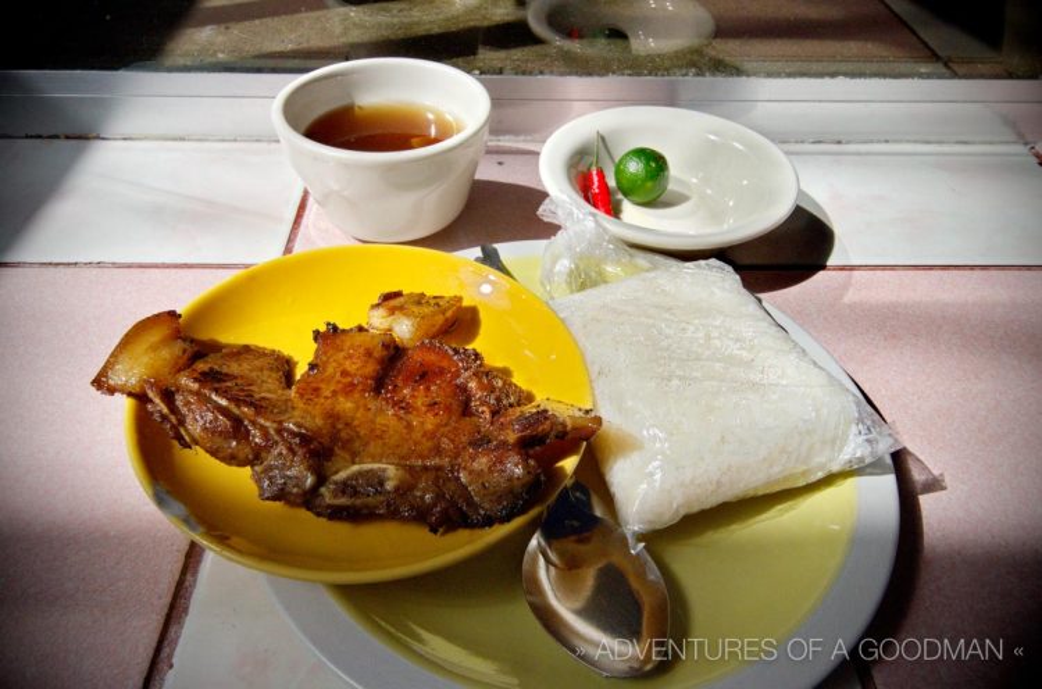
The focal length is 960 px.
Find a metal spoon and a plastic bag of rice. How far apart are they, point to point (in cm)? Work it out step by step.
Metal spoon: at (592, 578), depth ~ 28.9 cm
Plastic bag of rice: at (707, 396), depth ~ 31.1 cm
Offset across the image ~ 6.6 cm
Depth offset = 31.1 - 28.9 = 2.2 cm
Straight-line distance = sqrt(offset across the image**2 + depth offset**2) = sqrt(6.6**2 + 2.2**2) = 7.0 cm
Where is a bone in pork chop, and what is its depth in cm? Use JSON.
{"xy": [356, 421], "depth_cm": 29.4}
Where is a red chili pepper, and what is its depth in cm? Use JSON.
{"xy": [596, 185], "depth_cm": 43.9}
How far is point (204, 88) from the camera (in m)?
0.501
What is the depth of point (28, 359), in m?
0.375
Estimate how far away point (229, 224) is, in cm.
44.8
